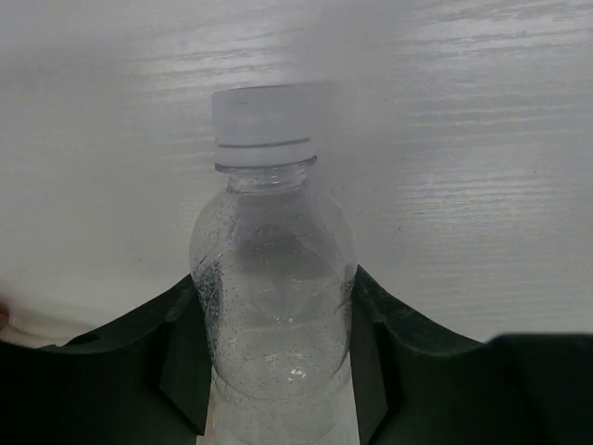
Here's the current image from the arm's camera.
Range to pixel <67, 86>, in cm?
Roughly 14.4 centimetres
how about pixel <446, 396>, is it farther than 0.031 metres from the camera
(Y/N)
Y
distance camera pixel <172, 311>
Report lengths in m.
Roughly 0.098 metres
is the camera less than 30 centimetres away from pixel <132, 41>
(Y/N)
Y
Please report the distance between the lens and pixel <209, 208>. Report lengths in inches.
Roughly 6.2 inches
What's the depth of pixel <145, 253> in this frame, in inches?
Roughly 6.8 inches
